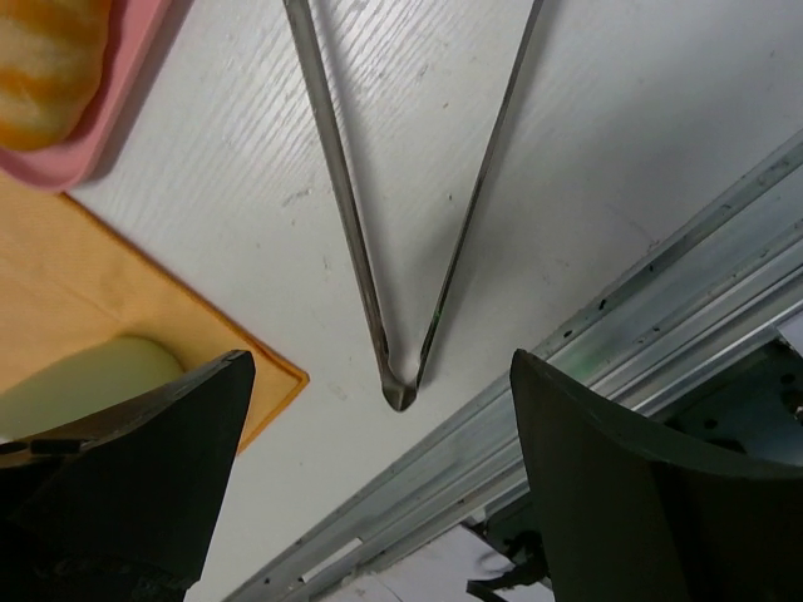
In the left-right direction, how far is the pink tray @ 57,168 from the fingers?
17.3cm left.

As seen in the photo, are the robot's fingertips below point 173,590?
No.

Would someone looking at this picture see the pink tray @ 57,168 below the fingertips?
No.

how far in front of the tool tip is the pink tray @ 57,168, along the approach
~13.2cm.

